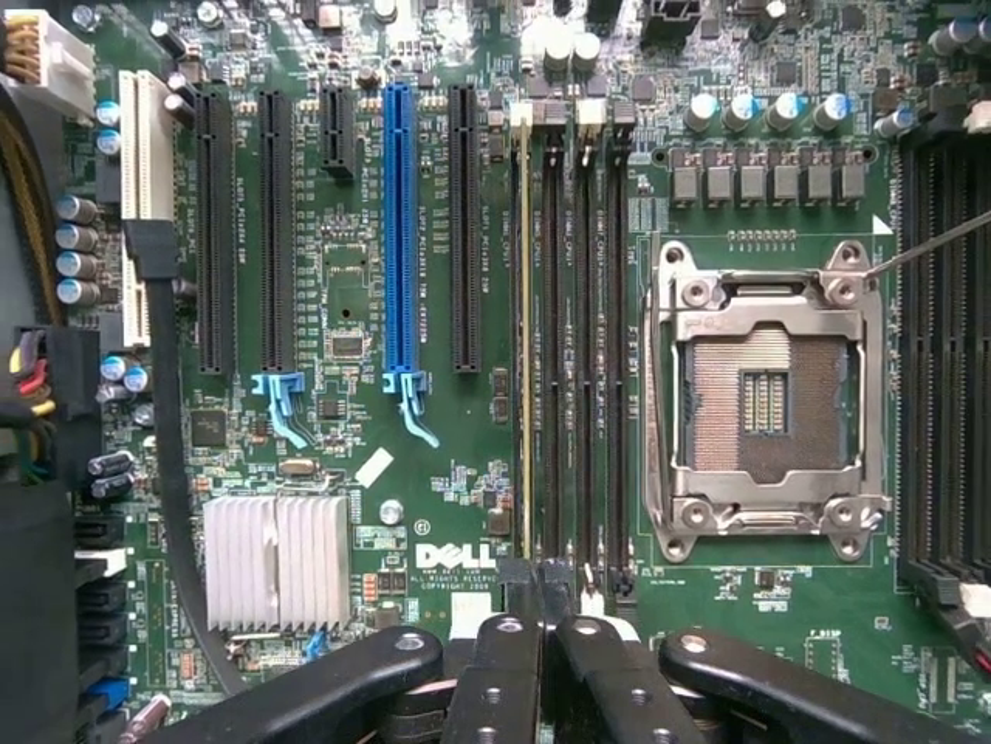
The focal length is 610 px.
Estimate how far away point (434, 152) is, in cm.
19.9
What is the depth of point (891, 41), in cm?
19.3
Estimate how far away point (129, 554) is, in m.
0.205
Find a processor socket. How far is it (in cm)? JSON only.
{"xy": [765, 360], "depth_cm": 19.3}
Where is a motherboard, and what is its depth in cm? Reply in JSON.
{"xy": [538, 287], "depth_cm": 19.7}
